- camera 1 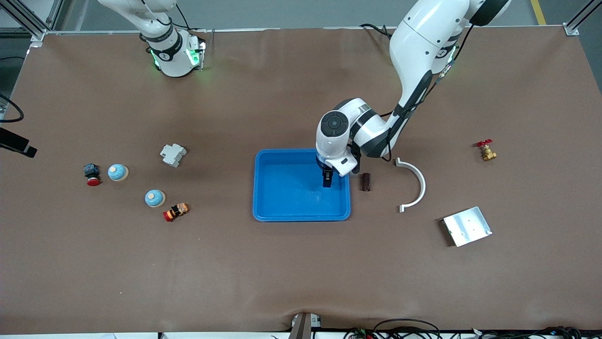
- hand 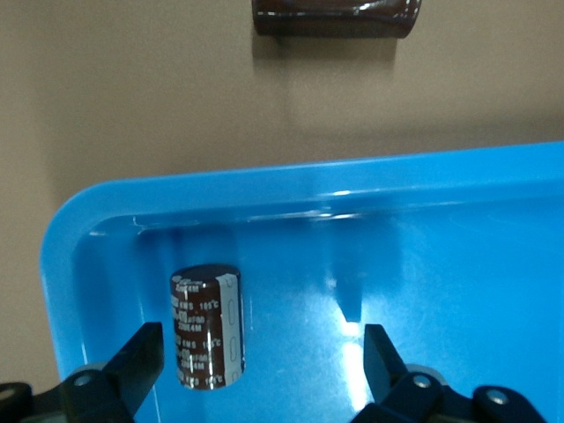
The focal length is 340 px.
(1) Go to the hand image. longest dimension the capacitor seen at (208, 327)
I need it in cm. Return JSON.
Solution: {"result_cm": 5.1}
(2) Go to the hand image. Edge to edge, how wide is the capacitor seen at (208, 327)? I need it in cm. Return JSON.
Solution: {"result_cm": 2.7}
